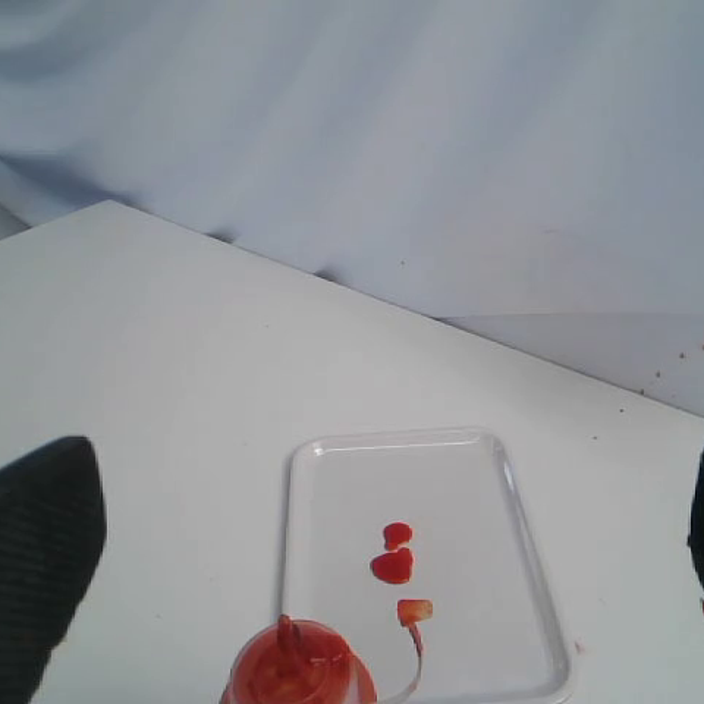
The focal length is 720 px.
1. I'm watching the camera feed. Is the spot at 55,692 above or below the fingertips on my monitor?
Below.
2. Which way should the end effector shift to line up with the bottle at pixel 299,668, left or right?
Left.
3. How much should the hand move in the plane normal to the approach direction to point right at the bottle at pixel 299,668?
3.5 cm to the left / 16.3 cm down.
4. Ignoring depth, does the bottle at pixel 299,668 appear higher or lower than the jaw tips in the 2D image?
Lower.
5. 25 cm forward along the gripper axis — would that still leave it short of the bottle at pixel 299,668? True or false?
False.
